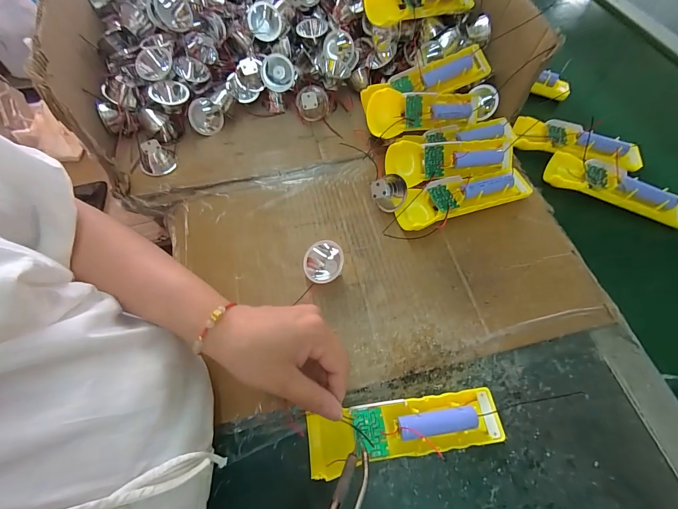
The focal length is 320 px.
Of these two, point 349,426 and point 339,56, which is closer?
point 349,426

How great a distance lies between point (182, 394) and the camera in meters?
0.233

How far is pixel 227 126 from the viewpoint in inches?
16.85

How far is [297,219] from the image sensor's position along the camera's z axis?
15.01 inches

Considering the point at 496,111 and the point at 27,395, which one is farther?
the point at 496,111

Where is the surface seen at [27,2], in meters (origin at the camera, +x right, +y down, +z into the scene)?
(-0.953, -0.769, 0.991)

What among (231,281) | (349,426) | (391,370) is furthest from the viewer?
(231,281)

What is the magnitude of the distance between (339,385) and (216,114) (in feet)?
1.142

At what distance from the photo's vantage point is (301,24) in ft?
1.426

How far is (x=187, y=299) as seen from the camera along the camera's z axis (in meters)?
0.242

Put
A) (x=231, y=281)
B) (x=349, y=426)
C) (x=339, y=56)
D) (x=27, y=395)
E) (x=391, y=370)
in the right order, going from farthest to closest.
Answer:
(x=339, y=56), (x=231, y=281), (x=391, y=370), (x=349, y=426), (x=27, y=395)

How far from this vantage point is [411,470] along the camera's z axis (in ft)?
0.889

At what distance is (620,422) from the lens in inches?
10.79

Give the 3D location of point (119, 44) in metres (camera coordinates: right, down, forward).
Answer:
(-0.267, -0.255, 0.394)

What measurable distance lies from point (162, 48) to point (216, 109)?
7.9cm

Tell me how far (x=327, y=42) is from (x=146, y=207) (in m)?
0.314

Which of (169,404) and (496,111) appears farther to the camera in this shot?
(496,111)

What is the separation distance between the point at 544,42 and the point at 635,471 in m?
0.400

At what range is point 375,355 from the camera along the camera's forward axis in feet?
1.015

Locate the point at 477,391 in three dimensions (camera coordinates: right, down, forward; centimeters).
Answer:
(12.0, 11.9, 28.2)

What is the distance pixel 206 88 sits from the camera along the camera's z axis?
1.372 feet

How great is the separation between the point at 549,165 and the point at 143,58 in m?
0.498

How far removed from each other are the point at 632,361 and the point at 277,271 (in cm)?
34.7
